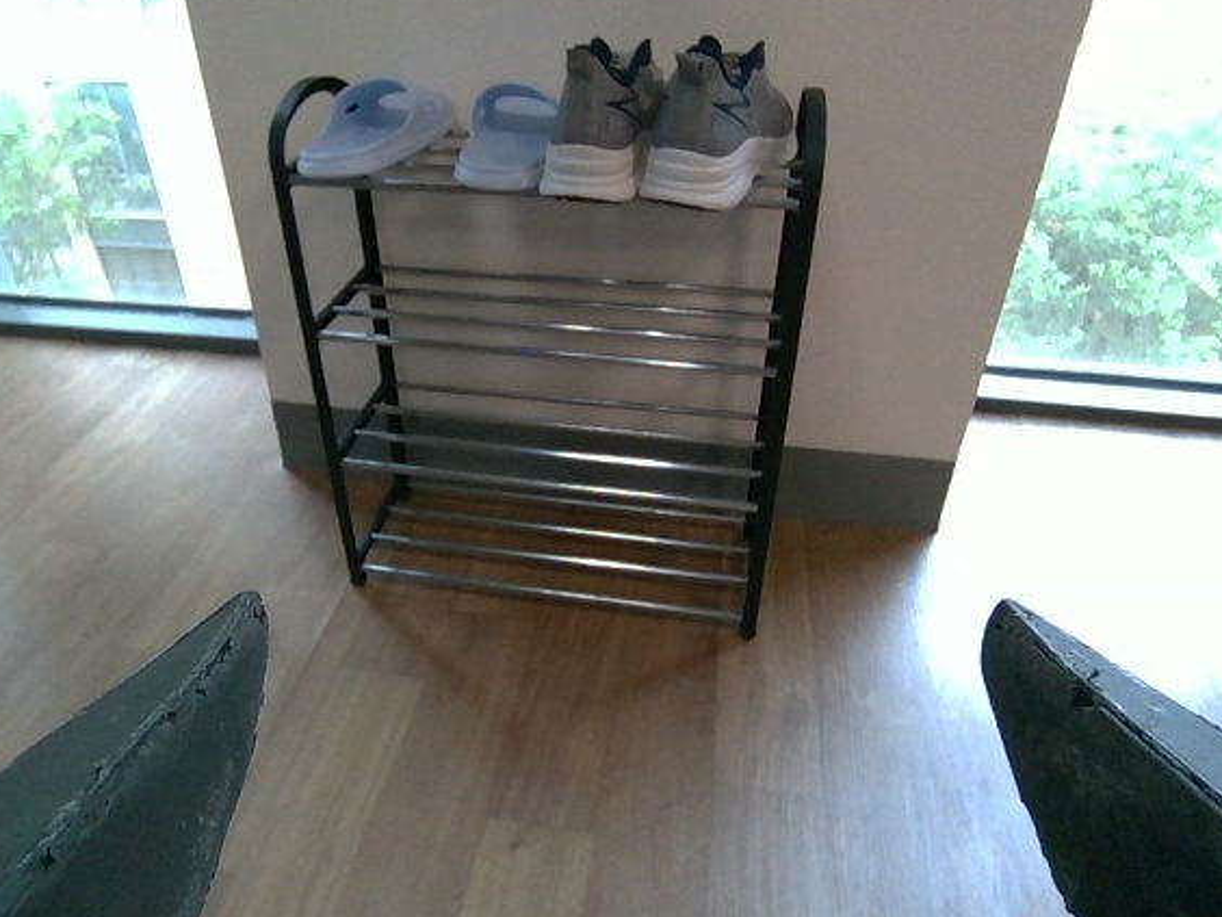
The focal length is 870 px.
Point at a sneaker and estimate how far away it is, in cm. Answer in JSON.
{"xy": [724, 126], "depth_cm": 70.4}
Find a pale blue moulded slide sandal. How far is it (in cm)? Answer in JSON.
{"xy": [384, 120], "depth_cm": 85.7}
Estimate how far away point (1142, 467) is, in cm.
125.5
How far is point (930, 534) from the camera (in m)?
1.138
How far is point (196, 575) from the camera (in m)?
1.133
